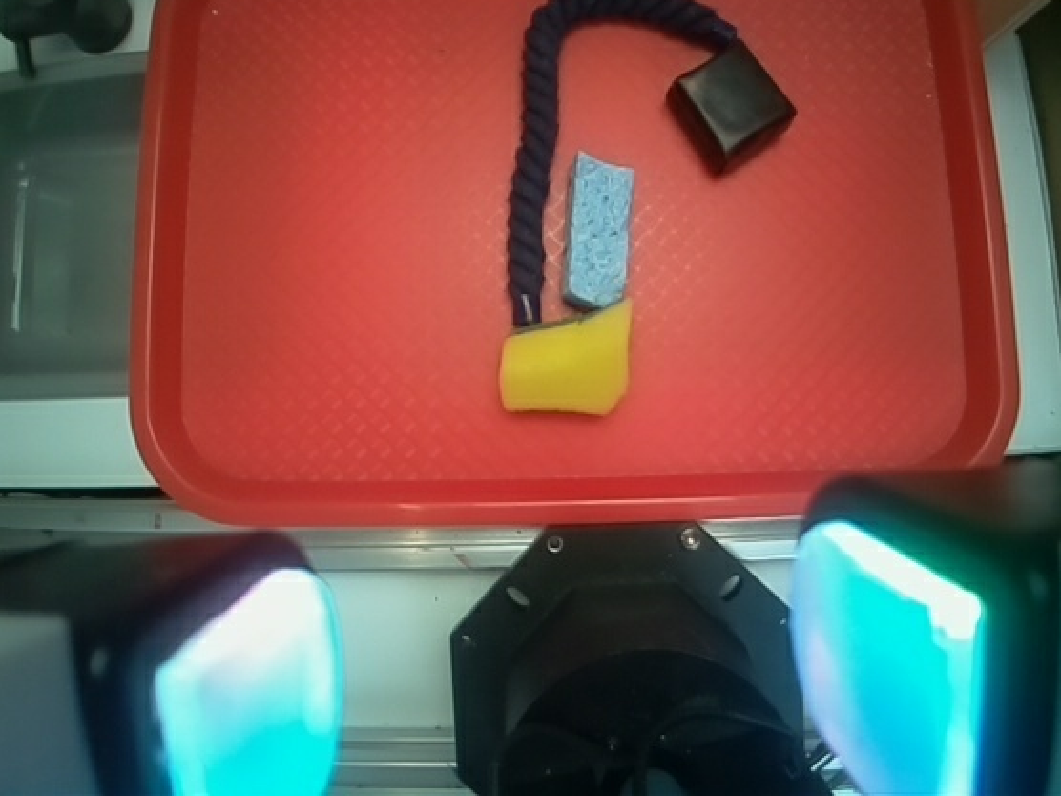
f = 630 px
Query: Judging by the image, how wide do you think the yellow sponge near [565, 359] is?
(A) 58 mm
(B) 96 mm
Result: A
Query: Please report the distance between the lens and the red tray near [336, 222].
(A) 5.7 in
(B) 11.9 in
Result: B
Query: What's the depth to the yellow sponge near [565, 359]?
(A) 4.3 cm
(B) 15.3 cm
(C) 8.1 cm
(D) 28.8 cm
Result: D
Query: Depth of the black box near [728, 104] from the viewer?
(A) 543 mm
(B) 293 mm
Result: B
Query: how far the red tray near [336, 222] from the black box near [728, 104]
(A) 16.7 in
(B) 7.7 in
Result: B
